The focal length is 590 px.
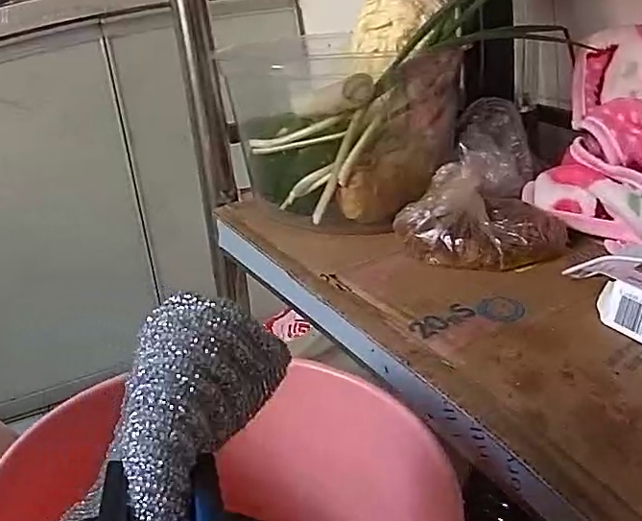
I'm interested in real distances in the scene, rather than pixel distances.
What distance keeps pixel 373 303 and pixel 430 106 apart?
0.182 meters

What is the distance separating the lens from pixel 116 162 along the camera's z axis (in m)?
0.984

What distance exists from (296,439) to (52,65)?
31.64 inches

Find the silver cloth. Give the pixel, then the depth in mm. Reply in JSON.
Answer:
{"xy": [185, 402], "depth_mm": 117}

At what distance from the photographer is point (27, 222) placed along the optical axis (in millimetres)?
930

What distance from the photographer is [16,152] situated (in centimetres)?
88.3

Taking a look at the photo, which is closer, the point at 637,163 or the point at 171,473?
the point at 171,473

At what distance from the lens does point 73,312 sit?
1.028 m

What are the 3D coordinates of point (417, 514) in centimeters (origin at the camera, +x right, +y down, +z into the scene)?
(5.3, 12.0, 26.9)

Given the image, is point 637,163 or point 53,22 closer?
point 637,163

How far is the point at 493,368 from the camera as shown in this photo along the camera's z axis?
312 mm

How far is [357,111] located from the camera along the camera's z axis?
44.8 cm

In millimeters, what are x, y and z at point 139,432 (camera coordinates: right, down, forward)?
(-36, 34, 111)

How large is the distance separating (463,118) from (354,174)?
0.412 ft

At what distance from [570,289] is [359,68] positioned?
0.218m

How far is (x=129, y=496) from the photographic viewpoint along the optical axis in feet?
0.326

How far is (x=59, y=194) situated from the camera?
0.947 meters

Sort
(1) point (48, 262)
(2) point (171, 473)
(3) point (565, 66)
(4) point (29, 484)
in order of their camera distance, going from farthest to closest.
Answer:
(1) point (48, 262) → (3) point (565, 66) → (4) point (29, 484) → (2) point (171, 473)
